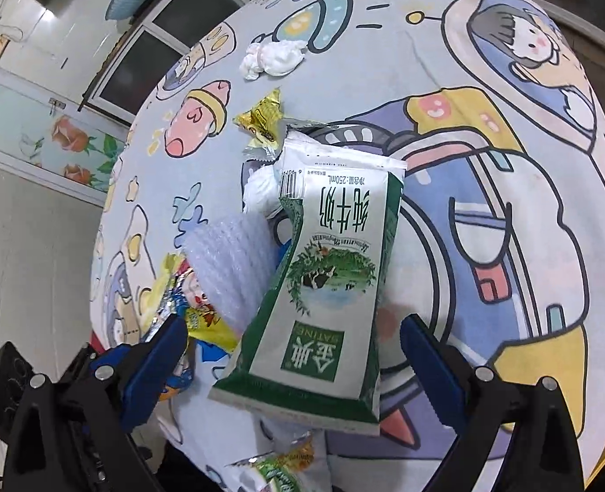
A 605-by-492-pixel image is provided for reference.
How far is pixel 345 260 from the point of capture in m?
0.142

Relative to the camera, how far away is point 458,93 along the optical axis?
0.158 m

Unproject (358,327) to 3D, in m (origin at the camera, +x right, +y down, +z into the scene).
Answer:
(0.027, 0.039, 0.125)

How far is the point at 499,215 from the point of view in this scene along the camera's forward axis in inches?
5.26

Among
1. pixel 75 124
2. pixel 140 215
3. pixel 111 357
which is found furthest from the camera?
pixel 75 124

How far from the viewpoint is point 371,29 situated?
0.717 feet

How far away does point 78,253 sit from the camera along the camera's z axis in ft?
4.671

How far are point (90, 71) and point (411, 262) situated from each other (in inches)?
84.87

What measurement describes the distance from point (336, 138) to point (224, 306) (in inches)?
6.19

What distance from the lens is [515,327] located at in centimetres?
11.5

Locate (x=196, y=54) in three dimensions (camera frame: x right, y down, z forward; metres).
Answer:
(-0.229, -0.418, 0.452)

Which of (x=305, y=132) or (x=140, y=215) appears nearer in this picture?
(x=305, y=132)

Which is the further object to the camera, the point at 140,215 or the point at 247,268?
the point at 140,215

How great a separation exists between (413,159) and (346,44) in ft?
0.560

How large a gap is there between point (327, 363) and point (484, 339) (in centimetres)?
9.4

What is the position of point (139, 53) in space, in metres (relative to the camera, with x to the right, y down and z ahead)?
(-0.846, -1.008, 0.955)

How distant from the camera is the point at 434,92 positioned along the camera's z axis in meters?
0.170

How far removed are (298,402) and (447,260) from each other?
116 millimetres

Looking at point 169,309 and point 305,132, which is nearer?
point 169,309

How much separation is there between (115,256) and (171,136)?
23.6cm

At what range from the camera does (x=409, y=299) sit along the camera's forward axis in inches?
6.16

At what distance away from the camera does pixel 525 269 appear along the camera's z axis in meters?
0.119

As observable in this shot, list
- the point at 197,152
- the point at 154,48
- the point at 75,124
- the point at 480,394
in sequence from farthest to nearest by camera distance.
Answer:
the point at 75,124 → the point at 154,48 → the point at 197,152 → the point at 480,394
